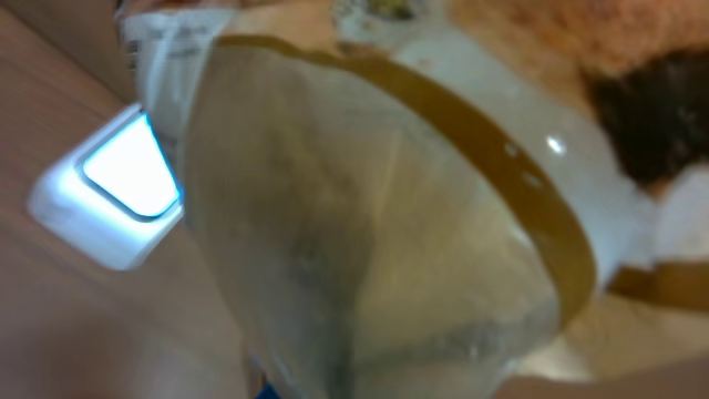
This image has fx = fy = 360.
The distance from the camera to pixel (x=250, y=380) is 352 mm.
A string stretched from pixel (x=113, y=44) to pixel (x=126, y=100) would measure 58 mm.
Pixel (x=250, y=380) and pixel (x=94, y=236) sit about 200 mm from each other.
